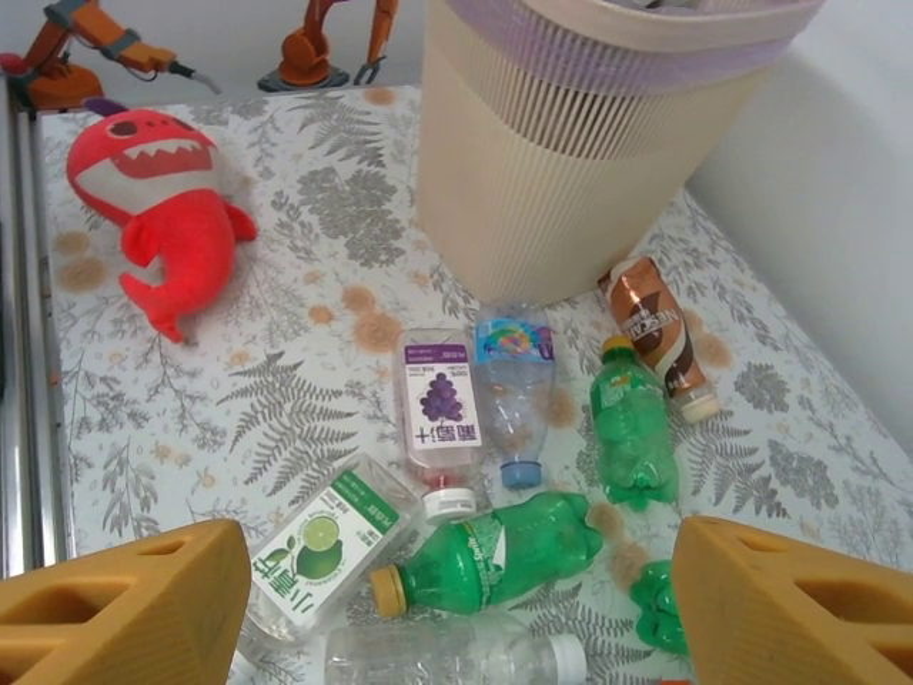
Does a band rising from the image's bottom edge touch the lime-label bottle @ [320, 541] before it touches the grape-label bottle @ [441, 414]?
Yes
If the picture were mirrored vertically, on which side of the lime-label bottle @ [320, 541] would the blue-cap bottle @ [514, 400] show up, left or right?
Right
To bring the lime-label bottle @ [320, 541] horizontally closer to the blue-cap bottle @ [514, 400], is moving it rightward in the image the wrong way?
No
